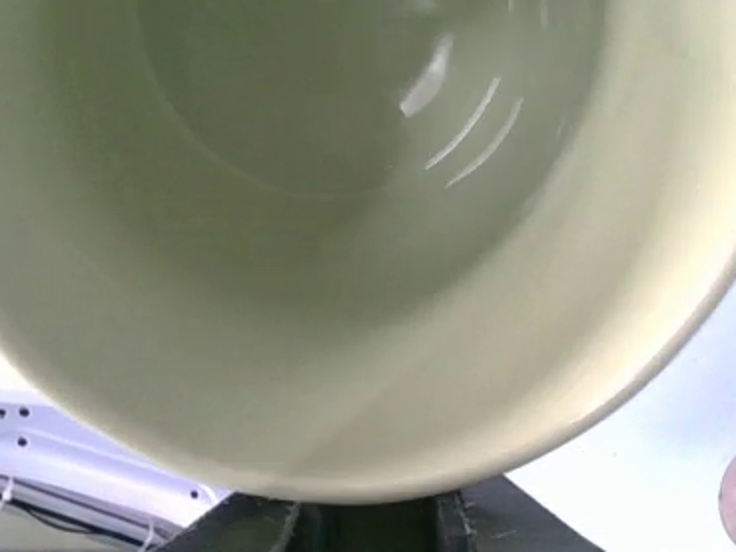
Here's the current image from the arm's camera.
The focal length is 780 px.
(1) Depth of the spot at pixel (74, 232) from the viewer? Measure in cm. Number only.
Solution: 11.0
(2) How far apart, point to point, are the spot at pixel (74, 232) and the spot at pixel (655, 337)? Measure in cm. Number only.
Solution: 7.7
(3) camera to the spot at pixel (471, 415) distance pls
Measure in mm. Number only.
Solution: 93
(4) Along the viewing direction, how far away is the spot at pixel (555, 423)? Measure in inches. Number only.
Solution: 3.3
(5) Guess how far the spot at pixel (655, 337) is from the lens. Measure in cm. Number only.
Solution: 8.0
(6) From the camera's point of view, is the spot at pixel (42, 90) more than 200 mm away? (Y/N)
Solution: N
